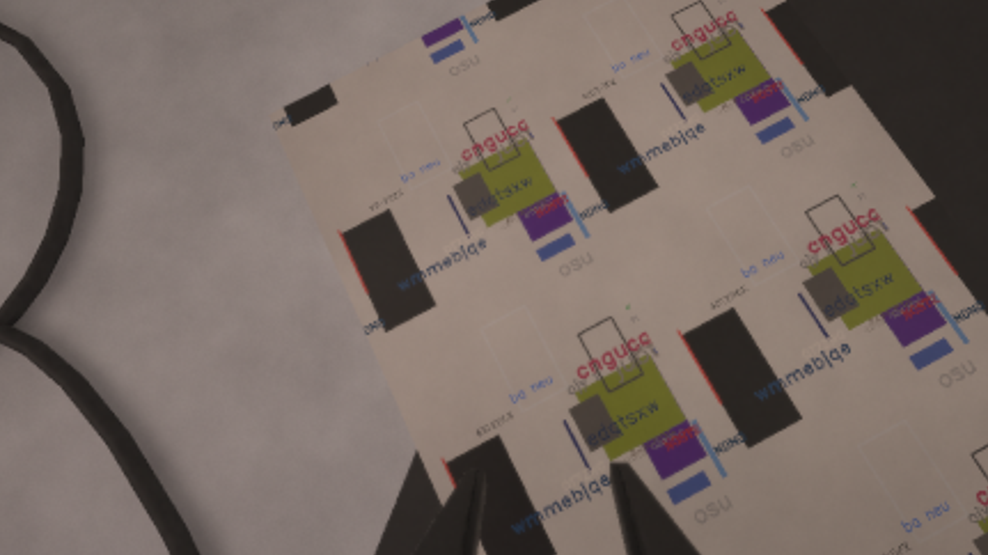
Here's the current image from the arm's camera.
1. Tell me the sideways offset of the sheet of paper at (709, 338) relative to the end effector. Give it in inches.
2.3 inches right
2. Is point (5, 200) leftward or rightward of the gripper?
Left
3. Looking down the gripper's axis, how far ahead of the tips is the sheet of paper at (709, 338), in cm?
4.3 centimeters
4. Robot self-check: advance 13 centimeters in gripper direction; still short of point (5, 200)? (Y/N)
N
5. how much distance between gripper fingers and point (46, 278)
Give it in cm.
21.4 centimeters
